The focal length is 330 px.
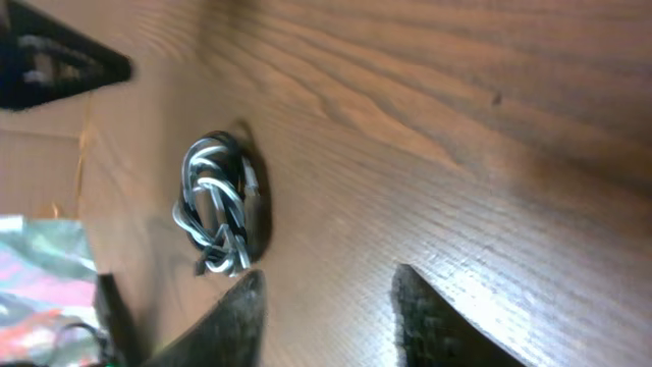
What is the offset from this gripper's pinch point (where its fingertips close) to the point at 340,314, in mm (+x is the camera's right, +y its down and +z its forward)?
(11, 43, 98)

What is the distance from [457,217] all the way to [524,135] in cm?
4.3

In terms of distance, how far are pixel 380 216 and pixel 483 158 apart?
0.059m

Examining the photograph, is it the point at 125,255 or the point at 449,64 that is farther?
the point at 125,255

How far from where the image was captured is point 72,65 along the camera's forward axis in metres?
0.226

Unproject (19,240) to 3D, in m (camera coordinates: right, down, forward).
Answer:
(-0.734, 0.140, 0.793)

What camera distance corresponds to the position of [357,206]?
0.616 feet

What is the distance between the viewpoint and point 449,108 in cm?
15.0

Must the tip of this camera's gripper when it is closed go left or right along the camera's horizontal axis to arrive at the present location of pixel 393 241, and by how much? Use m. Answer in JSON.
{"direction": "right", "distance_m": 0.036}

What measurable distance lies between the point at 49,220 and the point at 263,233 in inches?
34.27

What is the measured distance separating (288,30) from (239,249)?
0.533 feet

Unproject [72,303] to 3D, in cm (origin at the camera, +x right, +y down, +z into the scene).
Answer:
(-71.3, 34.5, 93.2)

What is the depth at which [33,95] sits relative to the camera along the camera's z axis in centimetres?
20.9

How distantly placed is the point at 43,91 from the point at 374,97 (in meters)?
0.213

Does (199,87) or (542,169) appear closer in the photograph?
(542,169)

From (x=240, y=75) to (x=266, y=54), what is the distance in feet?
0.128

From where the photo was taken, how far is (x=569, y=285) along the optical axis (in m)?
0.116

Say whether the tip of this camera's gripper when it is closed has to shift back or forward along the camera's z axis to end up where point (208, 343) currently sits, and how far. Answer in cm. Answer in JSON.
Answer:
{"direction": "back", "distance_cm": 3.3}

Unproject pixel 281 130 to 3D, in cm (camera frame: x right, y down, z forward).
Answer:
(-3.0, -3.7, 24.0)

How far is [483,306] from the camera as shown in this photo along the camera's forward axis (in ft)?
0.449

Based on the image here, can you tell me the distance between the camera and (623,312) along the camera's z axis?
0.348 feet

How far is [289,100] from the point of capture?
0.773 ft

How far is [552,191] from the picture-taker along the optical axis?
0.397 feet

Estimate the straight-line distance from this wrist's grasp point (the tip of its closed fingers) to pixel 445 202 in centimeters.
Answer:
8.3

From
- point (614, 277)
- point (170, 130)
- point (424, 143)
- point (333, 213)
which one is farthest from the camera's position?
point (170, 130)

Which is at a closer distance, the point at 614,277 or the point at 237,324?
the point at 237,324

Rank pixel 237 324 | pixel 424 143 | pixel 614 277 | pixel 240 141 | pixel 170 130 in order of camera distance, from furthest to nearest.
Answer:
pixel 170 130 → pixel 240 141 → pixel 424 143 → pixel 614 277 → pixel 237 324
